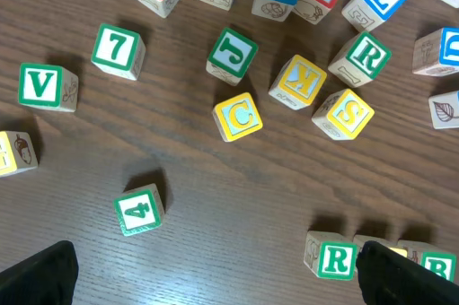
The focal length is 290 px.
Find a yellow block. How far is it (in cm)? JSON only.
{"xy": [240, 122], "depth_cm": 22.2}
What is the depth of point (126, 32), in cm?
21.4
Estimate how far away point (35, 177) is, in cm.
24.2
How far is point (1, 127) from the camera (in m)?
0.239
